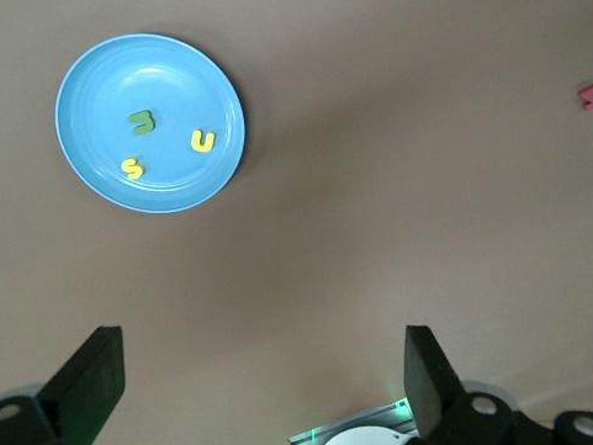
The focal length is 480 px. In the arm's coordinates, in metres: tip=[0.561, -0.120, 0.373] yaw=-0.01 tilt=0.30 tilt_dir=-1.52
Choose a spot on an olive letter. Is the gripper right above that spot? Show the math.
Olive letter: at (144, 121)
Going straight down, the gripper lands at: (278, 81)
Error right in the image ≈ -0.145 m
Error up in the image ≈ -0.036 m
Image right, in the arm's axes = (cos(yaw), sin(yaw)) = (cos(-0.01), sin(-0.01)) = (1.000, -0.010)
Image up, in the arm's axes = (-sin(yaw), cos(yaw)) = (0.010, 1.000)
Move = error right × image right + error up × image up = -0.145 × (1.000, -0.010) + (-0.036) × (0.010, 1.000) = (-0.145, -0.035) m
Target = tip + move = (0.561, -0.120) + (-0.145, -0.035) = (0.416, -0.155) m
Distance to move = √((-0.145)² + (-0.035)²) = 0.149 m
Lined up (within 0.02 m)? 0.149 ≥ 0.02, so no
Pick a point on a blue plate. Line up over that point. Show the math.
Blue plate: at (107, 101)
Going straight down, the gripper lands at: (278, 81)
Error right in the image ≈ -0.183 m
Error up in the image ≈ -0.015 m
Image right, in the arm's axes = (cos(yaw), sin(yaw)) = (cos(-0.01), sin(-0.01)) = (1.000, -0.010)
Image up, in the arm's axes = (-sin(yaw), cos(yaw)) = (0.010, 1.000)
Move = error right × image right + error up × image up = -0.183 × (1.000, -0.010) + (-0.015) × (0.010, 1.000) = (-0.183, -0.013) m
Target = tip + move = (0.561, -0.120) + (-0.183, -0.013) = (0.378, -0.133) m
Distance to move = √((-0.183)² + (-0.013)²) = 0.183 m
Lined up to begin with (within 0.02 m)? 0.183 ≥ 0.02, so no
